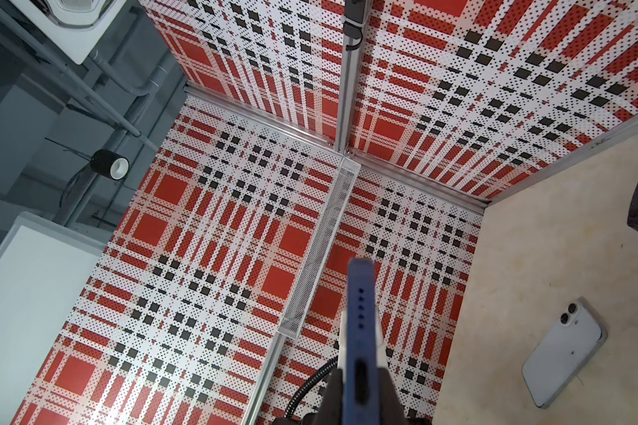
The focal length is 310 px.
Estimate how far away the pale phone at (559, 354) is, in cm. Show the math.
Real size ≈ 14.7 cm
Opposite edges: (529, 391), (593, 313)
Size in the image = √((593 - 529)² + (391 - 313)²) = 101 px
Depth = focal length × real size / size in the image = 310 × 14.7 / 101 = 45.1 cm
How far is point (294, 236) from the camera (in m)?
0.860
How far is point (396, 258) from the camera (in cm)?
87.8
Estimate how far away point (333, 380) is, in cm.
8.6
